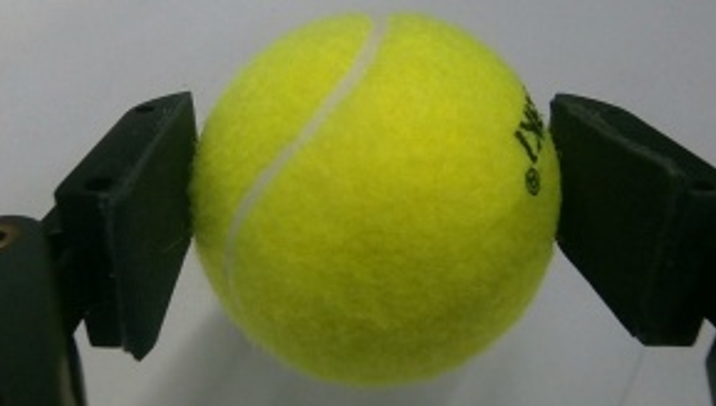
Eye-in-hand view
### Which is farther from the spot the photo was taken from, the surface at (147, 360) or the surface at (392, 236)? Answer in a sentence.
The surface at (147, 360) is farther.

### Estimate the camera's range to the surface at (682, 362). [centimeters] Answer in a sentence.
Its depth is about 18.0cm.

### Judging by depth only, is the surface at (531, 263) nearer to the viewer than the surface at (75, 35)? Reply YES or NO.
YES

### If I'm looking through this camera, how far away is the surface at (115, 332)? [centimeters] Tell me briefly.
About 8.1cm from the camera.

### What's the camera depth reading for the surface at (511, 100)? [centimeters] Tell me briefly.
Depth: 9.4cm.

